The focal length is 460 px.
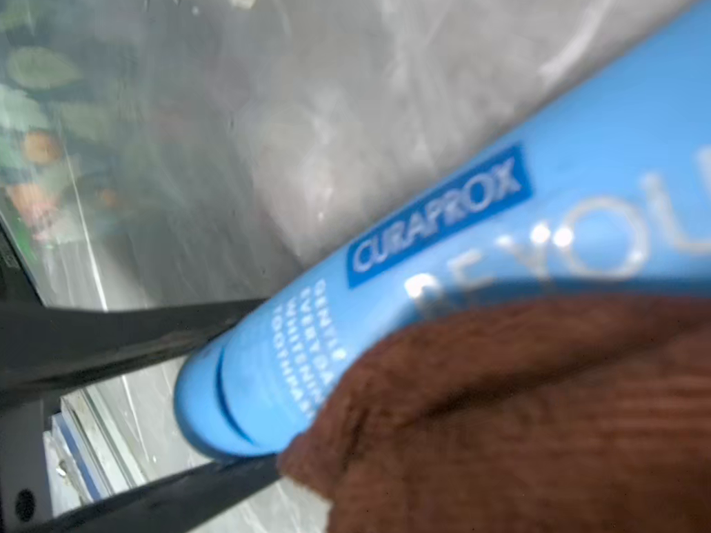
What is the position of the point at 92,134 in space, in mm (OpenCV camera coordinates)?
(-107, -52, 204)

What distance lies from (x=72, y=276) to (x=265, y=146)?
18.6 centimetres

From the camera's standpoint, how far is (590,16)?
2.43 inches

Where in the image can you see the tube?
(650, 157)

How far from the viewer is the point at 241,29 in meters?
0.121

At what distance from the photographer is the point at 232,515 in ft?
0.544

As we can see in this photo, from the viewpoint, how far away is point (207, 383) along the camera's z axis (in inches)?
4.15

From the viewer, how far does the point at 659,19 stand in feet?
0.184

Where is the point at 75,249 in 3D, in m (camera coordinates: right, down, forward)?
(-0.136, -0.008, 0.244)

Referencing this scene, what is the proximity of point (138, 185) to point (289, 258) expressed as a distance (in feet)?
0.294

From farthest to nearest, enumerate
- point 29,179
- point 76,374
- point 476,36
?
point 29,179 > point 76,374 > point 476,36

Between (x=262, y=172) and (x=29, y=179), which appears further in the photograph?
(x=29, y=179)

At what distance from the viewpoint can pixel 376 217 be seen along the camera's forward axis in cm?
9.6

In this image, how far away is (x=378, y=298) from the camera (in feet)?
0.237

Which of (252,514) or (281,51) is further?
(252,514)

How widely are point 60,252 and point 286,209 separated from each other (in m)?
0.202

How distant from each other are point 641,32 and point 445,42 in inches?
1.23

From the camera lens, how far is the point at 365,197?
98mm
